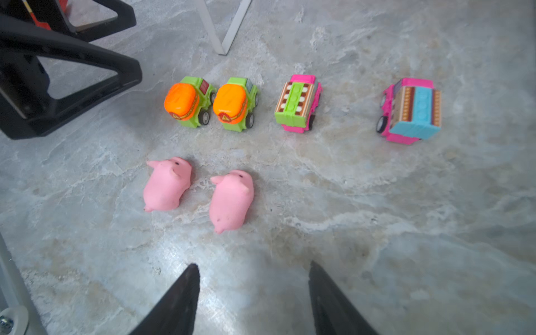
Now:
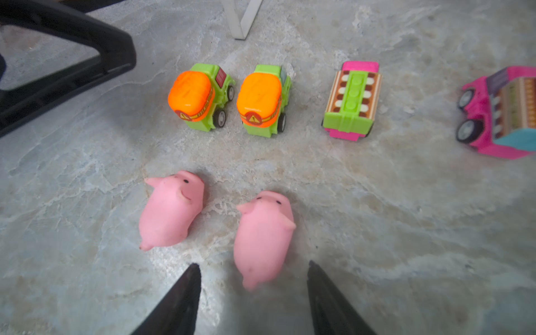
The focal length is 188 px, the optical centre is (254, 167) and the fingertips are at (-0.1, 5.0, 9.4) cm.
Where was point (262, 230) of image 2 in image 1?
[228, 194]
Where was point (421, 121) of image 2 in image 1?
[353, 117]
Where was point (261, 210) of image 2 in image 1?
[227, 180]
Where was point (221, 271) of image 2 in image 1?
[203, 229]
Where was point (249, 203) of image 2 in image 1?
[220, 176]
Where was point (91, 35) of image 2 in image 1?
[113, 63]
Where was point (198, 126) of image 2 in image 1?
[187, 124]
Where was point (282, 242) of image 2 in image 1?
[241, 202]
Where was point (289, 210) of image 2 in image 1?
[249, 182]
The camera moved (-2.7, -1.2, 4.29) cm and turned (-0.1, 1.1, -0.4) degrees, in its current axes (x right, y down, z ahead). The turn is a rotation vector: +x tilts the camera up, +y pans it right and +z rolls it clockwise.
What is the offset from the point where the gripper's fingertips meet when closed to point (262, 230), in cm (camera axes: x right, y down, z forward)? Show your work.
Same point in image 1: (228, 194)
Lens distortion: small
Corrected for the turn = (228, 194) rotated by (0.1, -1.1, 0.4) degrees = (224, 194)
Disparity in x = 224 - 262 = -38 px
Pixels from centre = 224 - 254 = -30 px
Depth = (focal length * move right - pixels from centre * move ahead) / disparity = (188 * (-2.7) - (-30) * 4.29) / (-38) = (-507.6 - (-128.7)) / (-38) = -378.9 / (-38) = 10.0 cm
Right of the camera: about 0.5 cm
Down from the camera: about 3.1 cm
From the fingertips = (right, down, depth) - fingertips = (0.5, 3.1, 10.0) - (-0.1, 5.0, 9.4) = (0.6, -1.9, 0.6) cm
Is that point where the fingertips would close? maybe
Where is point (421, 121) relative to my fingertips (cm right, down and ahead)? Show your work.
Same point in image 1: (353, 117)
Lens distortion: small
Corrected for the turn = (353, 117) rotated by (0.1, -1.1, 0.4) degrees = (349, 118)
Disparity in x = 349 - 421 = -72 px
Pixels from centre = 349 - 254 = 95 px
Depth = (focal length * move right - pixels from centre * move ahead) / disparity = (188 * (-2.7) - 95 * 4.29) / (-72) = (-507.6 - 407.55) / (-72) = -915.15 / (-72) = 12.7 cm
Right of the camera: about 11.4 cm
Down from the camera: about -3.0 cm
From the fingertips = (right, down, depth) - fingertips = (11.4, -3.0, 12.7) - (-0.1, 5.0, 9.4) = (11.5, -8.0, 3.3) cm
Is that point where the fingertips would close? no
